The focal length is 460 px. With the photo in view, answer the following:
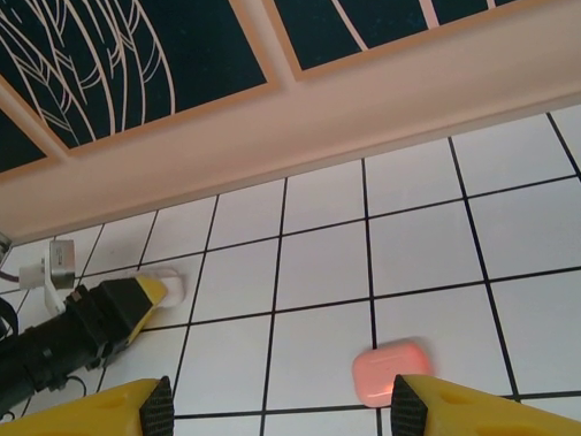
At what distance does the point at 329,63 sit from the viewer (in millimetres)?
514

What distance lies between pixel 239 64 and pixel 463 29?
0.24 meters

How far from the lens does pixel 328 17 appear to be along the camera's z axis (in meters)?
0.48

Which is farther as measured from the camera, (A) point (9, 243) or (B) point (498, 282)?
(A) point (9, 243)

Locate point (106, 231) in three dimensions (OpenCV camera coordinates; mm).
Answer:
(-274, 21, 664)

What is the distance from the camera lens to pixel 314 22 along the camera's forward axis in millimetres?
481

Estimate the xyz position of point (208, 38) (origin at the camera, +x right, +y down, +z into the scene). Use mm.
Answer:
(-90, -197, 500)

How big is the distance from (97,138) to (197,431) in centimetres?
41.3

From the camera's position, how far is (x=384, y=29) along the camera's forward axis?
483 millimetres

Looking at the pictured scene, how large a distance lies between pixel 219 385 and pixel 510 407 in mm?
385

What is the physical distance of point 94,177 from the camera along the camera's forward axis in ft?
2.19

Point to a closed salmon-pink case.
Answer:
[392,373]

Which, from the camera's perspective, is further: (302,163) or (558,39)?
(302,163)

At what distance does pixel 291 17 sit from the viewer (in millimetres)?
478

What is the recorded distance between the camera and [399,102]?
1.789 feet

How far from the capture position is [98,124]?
1.954 ft

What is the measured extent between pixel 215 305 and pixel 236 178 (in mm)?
210

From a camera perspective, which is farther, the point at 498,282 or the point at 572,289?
the point at 498,282
